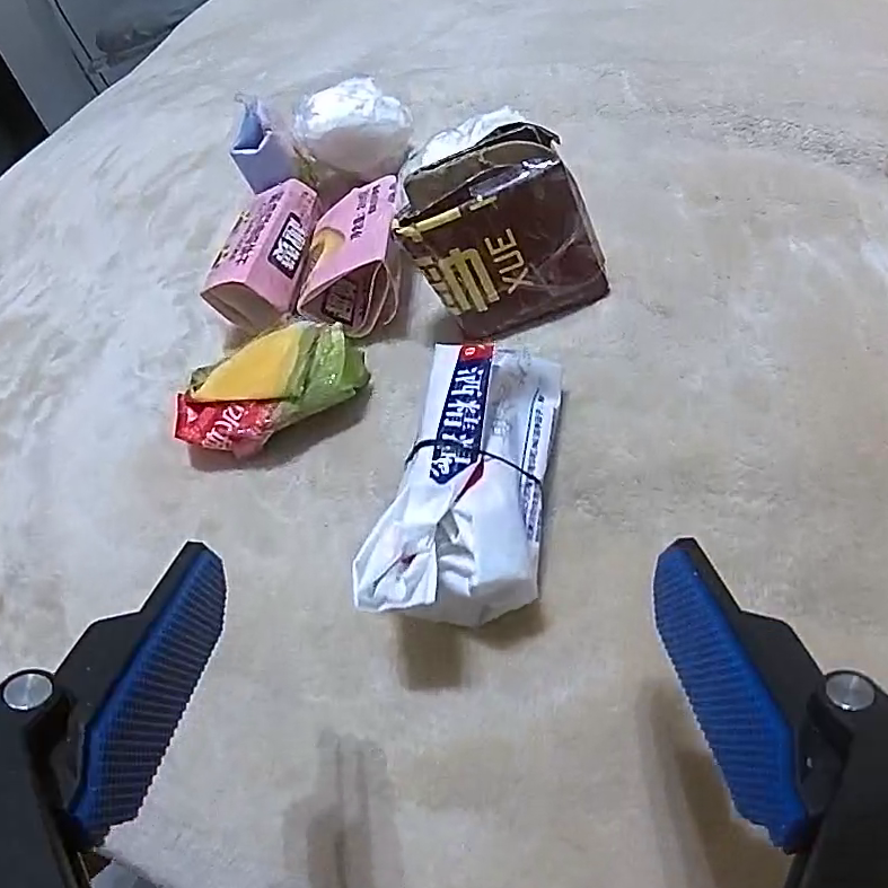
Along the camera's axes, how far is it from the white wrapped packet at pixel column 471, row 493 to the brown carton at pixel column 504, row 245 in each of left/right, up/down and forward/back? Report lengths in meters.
right 0.013, then up 0.068, then forward 0.050
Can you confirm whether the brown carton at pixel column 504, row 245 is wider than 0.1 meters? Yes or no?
No.
